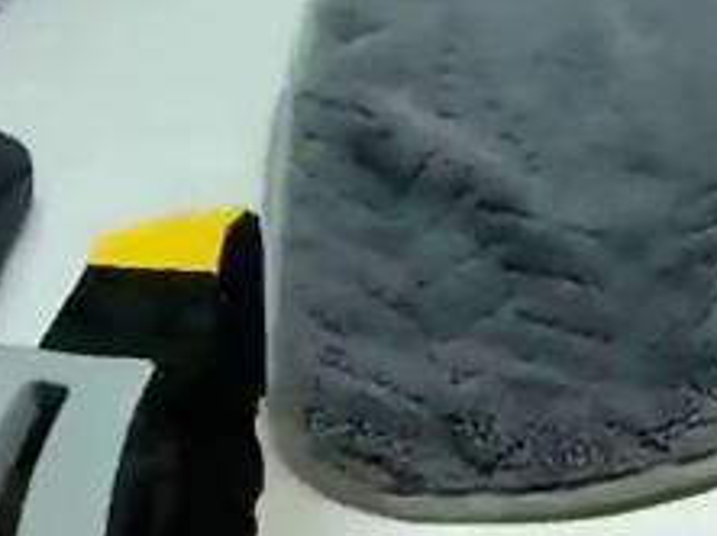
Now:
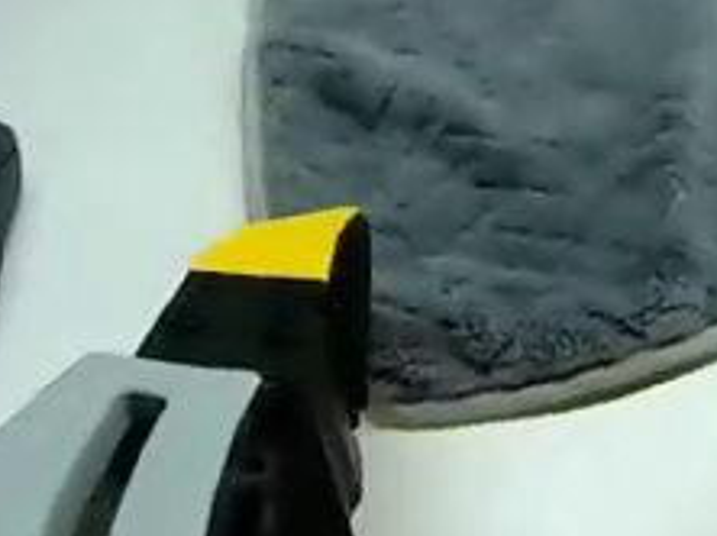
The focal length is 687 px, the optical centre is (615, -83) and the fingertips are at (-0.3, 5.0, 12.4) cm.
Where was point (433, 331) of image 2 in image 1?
[436, 424]
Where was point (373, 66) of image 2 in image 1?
[410, 127]
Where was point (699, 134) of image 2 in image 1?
out of view
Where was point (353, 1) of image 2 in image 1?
[400, 58]
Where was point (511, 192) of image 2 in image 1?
[542, 278]
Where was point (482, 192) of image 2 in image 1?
[510, 275]
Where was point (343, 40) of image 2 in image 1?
[383, 97]
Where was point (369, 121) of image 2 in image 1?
[400, 186]
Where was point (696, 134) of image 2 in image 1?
out of view
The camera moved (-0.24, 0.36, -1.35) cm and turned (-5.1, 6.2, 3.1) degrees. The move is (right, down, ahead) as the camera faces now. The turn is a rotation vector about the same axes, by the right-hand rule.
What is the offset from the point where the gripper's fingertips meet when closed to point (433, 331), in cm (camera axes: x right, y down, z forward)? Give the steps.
In image 1: (436, 424)
Lens distortion: significant, but it mostly cancels in the depth
Corrected for the turn = (436, 424) rotated by (5.1, -6.2, -3.1) degrees = (393, 359)
Parallax in x = 393 - 433 = -40 px
Pixels from centre = 393 - 615 = -222 px
Depth = (focal length · move right - pixels from centre · move ahead) / parallax = (687 · (-0.24) - (-222) · (-1.35)) / (-40) = (-164.88 - 299.7) / (-40) = -464.58 / (-40) = 11.6 cm
Right of the camera ≈ -3.6 cm
Down from the camera ≈ 8.3 cm
Offset = (right, down, depth) - fingertips = (-3.6, 8.3, 11.6) - (-0.3, 5.0, 12.4) = (-3.3, 3.3, -0.8) cm
Between the fingers? no
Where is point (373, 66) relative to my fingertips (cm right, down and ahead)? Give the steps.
In image 1: (410, 127)
Lens distortion: too large to triangulate
Depth by eye ≈ 20.3 cm
Right of the camera ≈ -7.6 cm
Down from the camera ≈ 4.7 cm
Offset = (right, down, depth) - fingertips = (-7.6, 4.7, 20.3) - (-0.3, 5.0, 12.4) = (-7.3, -0.3, 7.9) cm
Between the fingers? no
